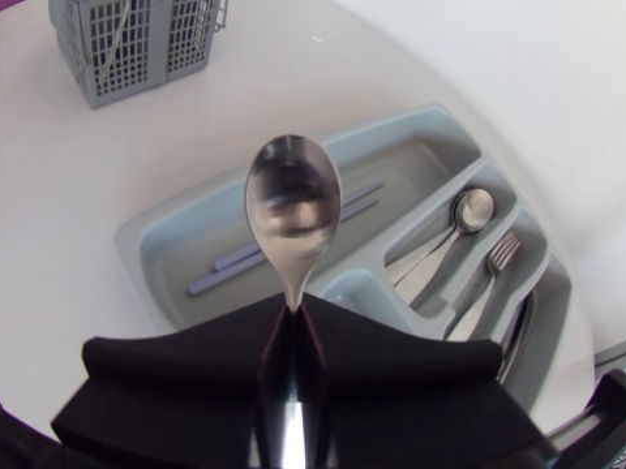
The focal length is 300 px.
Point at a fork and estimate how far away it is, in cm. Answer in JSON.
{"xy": [501, 253], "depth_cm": 26.8}
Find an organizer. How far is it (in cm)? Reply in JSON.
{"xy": [411, 150], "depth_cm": 32.7}
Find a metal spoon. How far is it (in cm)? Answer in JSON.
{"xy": [292, 184], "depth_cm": 8.2}
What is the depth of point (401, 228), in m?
0.188
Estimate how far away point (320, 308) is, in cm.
7.7
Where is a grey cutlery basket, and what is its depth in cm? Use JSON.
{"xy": [133, 41], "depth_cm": 19.6}
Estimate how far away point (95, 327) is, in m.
0.143
